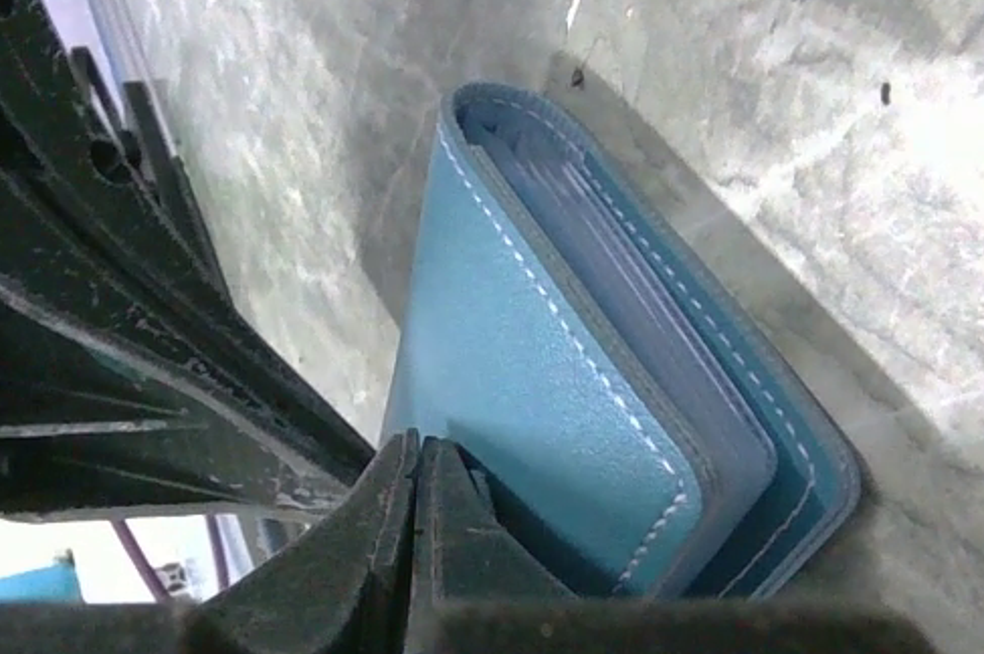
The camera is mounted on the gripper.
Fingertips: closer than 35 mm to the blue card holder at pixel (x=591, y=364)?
Nope
